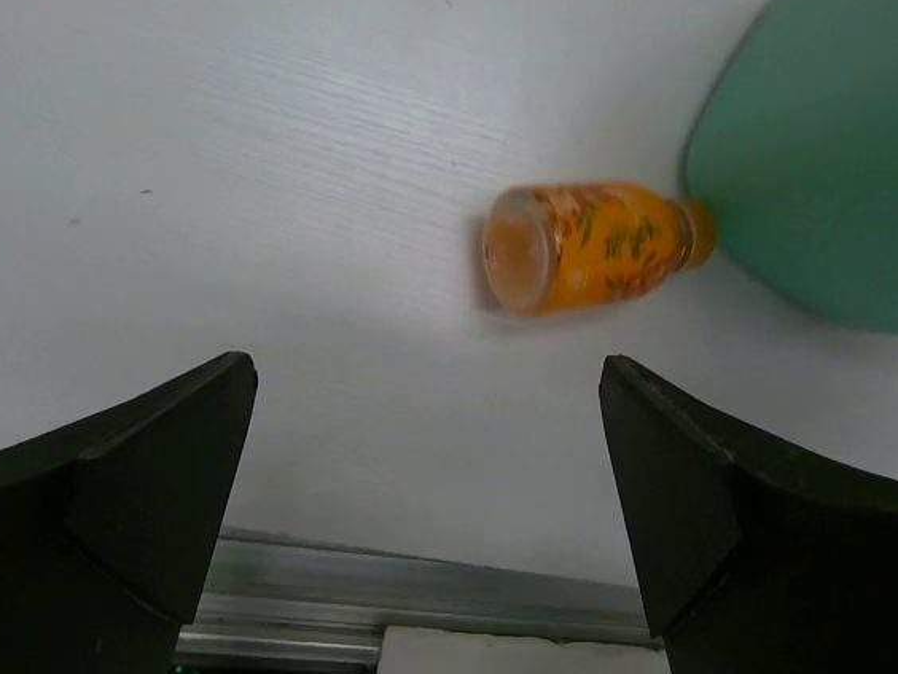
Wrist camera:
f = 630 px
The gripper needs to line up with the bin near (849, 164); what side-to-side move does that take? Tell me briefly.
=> Approximately 6.5 in right.
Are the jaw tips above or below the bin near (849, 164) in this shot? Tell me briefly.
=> The jaw tips appear below the bin near (849, 164) in the shot.
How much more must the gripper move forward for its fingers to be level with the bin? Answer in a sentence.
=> I'd say 4.5 in.
